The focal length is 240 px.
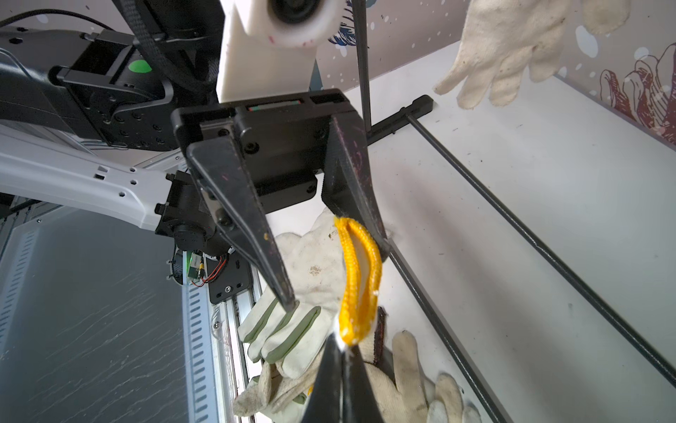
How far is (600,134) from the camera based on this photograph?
424 mm

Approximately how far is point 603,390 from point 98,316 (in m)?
0.740

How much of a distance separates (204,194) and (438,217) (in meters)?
0.365

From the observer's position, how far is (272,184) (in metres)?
0.158

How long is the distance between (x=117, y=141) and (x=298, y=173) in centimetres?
15.9

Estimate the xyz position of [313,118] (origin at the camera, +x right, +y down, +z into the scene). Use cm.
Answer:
(-1.5, -4.9, 13.7)

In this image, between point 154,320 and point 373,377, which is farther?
point 154,320

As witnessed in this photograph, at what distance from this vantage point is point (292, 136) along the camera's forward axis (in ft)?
0.449

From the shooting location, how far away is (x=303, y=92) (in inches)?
5.84

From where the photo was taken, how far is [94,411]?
13.61 inches

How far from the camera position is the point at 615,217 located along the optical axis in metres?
0.355

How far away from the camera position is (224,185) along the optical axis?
10.7 centimetres

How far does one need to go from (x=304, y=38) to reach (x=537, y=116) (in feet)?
1.817

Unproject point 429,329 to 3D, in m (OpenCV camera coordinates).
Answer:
(0.124, 0.155, 0.327)

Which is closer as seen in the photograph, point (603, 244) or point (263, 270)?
point (263, 270)

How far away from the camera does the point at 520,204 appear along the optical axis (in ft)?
1.271

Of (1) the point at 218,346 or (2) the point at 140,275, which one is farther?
(2) the point at 140,275

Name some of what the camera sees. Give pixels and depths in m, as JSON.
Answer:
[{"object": "yellow cuff", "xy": [360, 278], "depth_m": 0.098}]
